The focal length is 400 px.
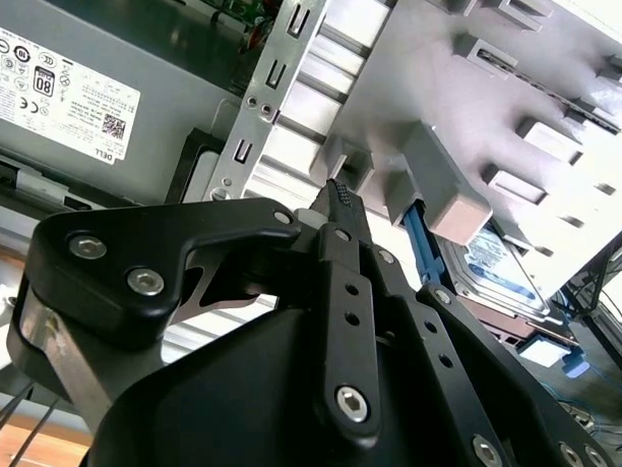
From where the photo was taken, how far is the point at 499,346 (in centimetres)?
10.3

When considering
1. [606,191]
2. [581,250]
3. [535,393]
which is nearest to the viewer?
[535,393]

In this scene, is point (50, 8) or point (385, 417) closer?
point (385, 417)

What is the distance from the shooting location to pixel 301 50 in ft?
0.523

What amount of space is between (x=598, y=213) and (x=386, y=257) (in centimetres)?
36.7

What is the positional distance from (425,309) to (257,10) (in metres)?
0.268

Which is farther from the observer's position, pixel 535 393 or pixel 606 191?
pixel 606 191

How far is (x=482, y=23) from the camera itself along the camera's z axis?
0.975 ft

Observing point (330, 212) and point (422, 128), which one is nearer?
point (330, 212)

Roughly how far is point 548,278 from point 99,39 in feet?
1.481

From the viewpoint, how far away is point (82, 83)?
0.182 metres

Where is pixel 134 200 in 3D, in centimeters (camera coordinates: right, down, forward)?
(-9.4, -1.7, 21.3)

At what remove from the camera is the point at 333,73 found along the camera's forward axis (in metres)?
0.326

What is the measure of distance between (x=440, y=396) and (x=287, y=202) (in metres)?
0.327

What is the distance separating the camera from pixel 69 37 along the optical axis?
172 mm

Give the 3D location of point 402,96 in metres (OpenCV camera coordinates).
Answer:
(0.075, -0.112, 0.328)

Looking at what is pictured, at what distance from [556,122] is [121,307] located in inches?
14.63

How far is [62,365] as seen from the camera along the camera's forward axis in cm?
7.4

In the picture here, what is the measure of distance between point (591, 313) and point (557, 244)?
86.8 cm

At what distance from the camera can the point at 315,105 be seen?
1.115 feet

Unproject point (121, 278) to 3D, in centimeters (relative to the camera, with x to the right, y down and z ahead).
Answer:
(-3.4, 0.8, 7.2)

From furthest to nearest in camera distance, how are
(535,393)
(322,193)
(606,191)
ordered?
(606,191) > (322,193) > (535,393)

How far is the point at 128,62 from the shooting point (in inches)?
6.97
